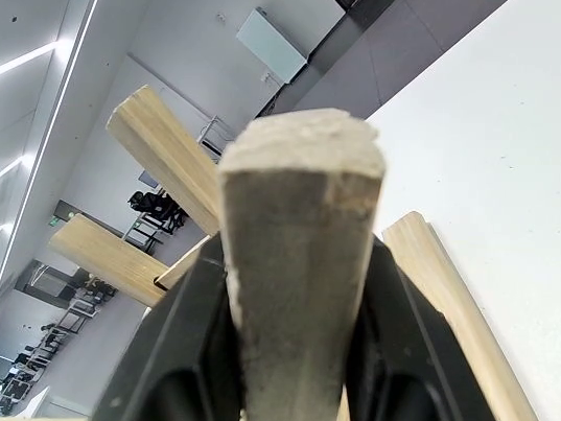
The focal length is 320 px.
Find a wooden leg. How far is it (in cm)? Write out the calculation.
Pixel: (299, 325)
Opposite edges: (228, 275), (364, 275)
Size in the image = 364 - 228 = 136 px
Actual size ≈ 2.5 cm
Distance from the camera = focal length * actual size / size in the image = 320 * 2.5 / 136 = 5.9 cm
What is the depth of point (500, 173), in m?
0.230
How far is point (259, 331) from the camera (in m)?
0.061
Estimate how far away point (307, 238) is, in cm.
5.5
